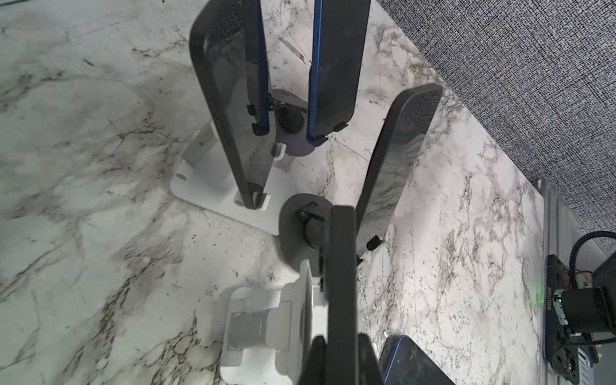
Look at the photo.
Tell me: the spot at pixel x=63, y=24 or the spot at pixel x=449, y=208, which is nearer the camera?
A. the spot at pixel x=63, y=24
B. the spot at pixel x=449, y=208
A

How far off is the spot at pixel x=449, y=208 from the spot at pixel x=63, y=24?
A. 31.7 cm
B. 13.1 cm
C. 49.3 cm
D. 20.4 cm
C

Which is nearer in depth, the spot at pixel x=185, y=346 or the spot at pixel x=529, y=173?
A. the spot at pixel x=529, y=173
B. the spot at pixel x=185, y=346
B

